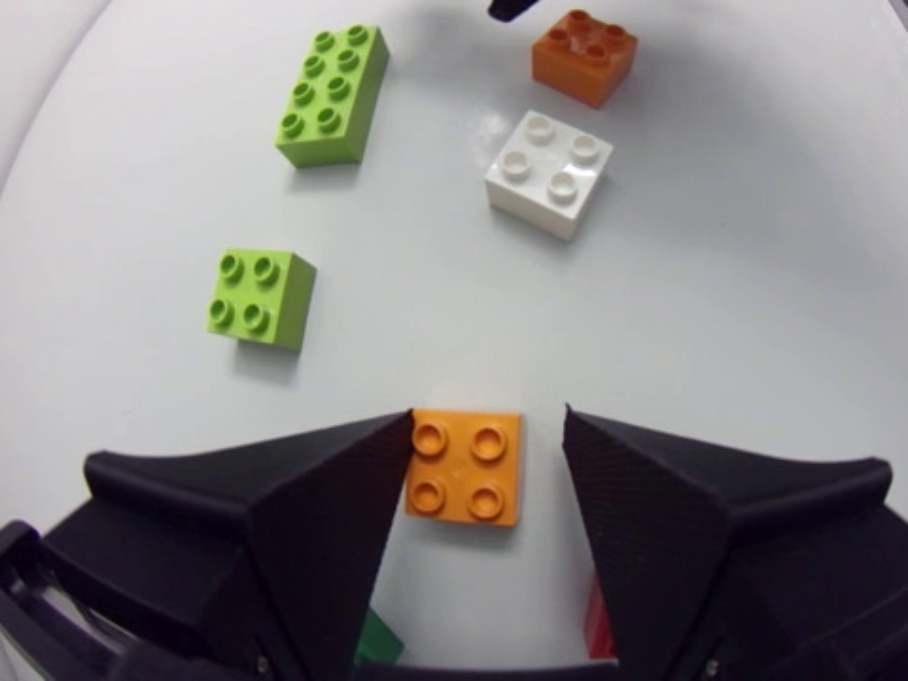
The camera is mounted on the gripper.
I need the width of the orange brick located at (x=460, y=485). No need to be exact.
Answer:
0.03m
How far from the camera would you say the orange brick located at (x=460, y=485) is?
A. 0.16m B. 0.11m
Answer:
B
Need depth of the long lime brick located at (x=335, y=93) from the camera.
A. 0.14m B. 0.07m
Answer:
A
